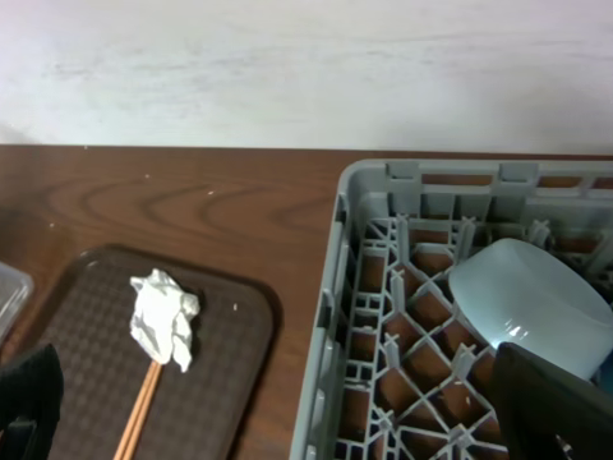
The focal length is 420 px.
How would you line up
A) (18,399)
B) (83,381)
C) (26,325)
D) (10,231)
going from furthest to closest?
(10,231) > (26,325) > (83,381) > (18,399)

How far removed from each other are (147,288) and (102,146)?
30.4 cm

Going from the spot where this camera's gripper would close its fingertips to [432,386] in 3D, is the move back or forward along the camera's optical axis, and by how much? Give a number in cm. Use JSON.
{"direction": "forward", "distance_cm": 27.4}

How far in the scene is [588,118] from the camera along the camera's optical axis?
0.418 meters

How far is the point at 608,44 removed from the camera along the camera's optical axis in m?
0.353

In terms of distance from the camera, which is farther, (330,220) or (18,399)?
(330,220)

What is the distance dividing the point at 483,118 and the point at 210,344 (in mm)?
375

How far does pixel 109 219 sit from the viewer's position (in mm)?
565

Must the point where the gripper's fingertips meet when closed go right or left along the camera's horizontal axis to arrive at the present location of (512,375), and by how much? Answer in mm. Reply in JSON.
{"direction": "right", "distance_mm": 48}

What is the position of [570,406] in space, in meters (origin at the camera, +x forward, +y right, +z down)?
(0.073, 0.045, 0.030)

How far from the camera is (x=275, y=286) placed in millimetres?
459

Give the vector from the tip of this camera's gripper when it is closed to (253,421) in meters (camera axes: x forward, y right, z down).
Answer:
(0.296, -0.045, 0.147)

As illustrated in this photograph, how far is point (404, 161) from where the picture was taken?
1.254 ft

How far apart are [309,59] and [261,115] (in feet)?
0.364

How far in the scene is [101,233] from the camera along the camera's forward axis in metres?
0.555

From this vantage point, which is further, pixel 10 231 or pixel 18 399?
pixel 10 231

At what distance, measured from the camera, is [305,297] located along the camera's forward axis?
1.460ft

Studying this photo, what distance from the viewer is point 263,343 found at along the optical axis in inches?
16.77

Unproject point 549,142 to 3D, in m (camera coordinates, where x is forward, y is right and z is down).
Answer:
(0.452, 0.257, -0.093)

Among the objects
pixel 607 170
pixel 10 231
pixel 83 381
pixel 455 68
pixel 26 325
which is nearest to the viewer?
pixel 607 170

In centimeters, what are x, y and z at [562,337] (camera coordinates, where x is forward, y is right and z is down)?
(27.3, 16.3, 6.9)

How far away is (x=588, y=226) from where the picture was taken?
39.2 centimetres

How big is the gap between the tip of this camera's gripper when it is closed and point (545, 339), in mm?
243

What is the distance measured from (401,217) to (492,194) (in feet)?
0.300

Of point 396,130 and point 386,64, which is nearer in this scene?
point 386,64

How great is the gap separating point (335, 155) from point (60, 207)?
0.416 m

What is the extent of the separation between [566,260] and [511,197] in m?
0.077
